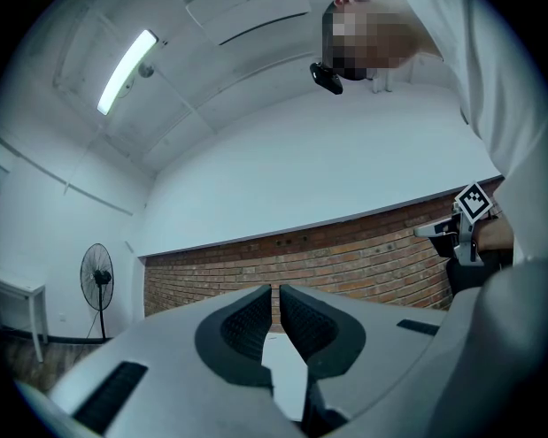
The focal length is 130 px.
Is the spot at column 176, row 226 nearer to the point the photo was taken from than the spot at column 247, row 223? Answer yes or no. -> No
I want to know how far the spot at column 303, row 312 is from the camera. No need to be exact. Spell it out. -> Seventy-five millimetres
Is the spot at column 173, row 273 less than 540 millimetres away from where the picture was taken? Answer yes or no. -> No
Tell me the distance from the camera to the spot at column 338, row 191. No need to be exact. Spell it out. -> Seven hundred seventy-nine millimetres
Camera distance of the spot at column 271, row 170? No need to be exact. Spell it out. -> One thousand sixteen millimetres
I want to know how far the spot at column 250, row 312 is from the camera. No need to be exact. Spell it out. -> Seventy-six millimetres
